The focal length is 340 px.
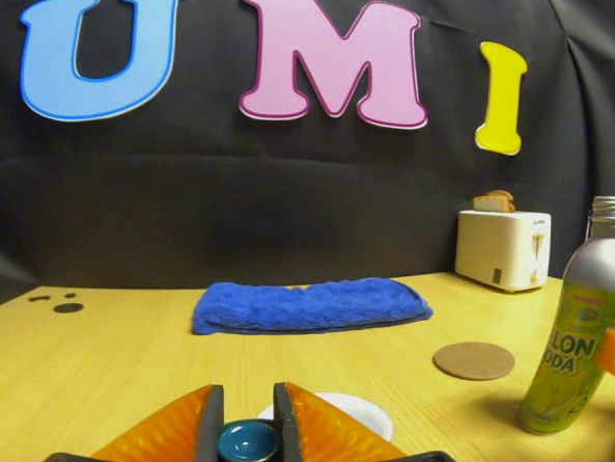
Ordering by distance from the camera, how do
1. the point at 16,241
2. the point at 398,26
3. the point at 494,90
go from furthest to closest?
1. the point at 494,90
2. the point at 398,26
3. the point at 16,241

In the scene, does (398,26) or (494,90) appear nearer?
(398,26)

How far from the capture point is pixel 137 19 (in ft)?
1.390

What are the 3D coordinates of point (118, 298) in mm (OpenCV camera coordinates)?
(-367, 153, 576)

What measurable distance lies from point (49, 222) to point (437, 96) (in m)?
0.841

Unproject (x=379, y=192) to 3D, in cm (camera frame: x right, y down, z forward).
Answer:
(14.7, -8.8, 67.3)

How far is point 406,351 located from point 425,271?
0.442 m

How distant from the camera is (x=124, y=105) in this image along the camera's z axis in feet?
1.548

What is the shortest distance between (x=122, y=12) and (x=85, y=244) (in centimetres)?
51.2

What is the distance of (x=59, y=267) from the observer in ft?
1.775

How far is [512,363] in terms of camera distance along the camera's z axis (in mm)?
290

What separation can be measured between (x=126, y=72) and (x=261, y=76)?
0.239m

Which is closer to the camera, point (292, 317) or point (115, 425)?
point (115, 425)

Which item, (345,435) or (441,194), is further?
(441,194)

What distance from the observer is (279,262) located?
0.663 metres

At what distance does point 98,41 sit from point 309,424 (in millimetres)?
660

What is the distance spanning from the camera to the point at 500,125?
0.666 m

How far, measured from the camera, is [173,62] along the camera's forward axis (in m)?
0.480

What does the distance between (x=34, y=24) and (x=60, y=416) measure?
70.9 centimetres

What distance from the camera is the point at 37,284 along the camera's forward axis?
539 mm

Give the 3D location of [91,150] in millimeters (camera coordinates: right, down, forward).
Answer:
(-372, -166, 487)

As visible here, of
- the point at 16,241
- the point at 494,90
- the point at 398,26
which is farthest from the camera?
the point at 494,90

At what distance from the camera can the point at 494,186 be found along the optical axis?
2.348ft
